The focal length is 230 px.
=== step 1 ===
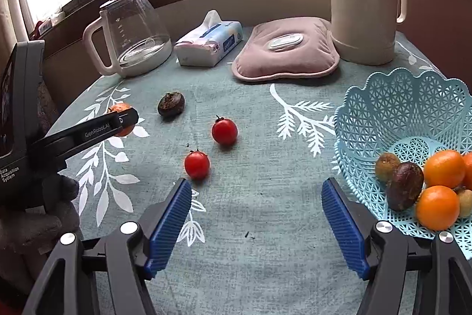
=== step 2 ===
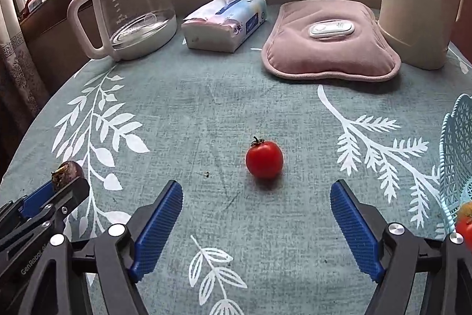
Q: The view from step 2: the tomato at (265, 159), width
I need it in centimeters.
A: About 2.9 cm.
